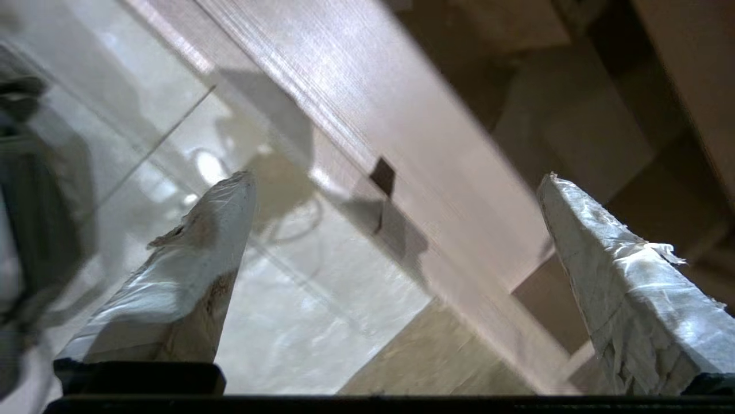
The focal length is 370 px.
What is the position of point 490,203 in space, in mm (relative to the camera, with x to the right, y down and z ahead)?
(142, -4, 427)

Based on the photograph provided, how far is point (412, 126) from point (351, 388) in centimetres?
60.9

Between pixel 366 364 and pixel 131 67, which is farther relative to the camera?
pixel 366 364

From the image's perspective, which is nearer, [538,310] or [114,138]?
[538,310]

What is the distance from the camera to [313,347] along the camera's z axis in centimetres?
73.1

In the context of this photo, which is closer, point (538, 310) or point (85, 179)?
point (538, 310)

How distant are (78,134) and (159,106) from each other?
12.3 cm

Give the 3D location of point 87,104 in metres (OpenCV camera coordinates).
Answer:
(-0.407, -0.148, 0.536)

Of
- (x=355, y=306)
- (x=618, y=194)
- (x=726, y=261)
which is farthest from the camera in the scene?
(x=355, y=306)

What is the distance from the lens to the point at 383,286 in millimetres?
718

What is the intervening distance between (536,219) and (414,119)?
7.84 inches

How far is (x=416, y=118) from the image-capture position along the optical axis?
15.21 inches

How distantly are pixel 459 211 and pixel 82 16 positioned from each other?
56.9 centimetres

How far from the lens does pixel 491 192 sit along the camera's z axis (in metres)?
0.42

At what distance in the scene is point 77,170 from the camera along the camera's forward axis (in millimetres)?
557

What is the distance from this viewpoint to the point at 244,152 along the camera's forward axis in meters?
0.60

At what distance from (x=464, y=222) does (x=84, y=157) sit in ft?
1.84

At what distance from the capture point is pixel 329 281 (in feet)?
2.27

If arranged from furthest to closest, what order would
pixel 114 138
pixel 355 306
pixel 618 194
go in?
pixel 355 306 > pixel 114 138 > pixel 618 194

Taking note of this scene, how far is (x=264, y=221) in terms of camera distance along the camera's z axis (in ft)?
2.10

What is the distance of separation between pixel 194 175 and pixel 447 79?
424mm

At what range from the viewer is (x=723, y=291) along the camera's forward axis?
1.275ft

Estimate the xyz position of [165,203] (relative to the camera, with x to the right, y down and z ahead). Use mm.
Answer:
(-325, -5, 596)
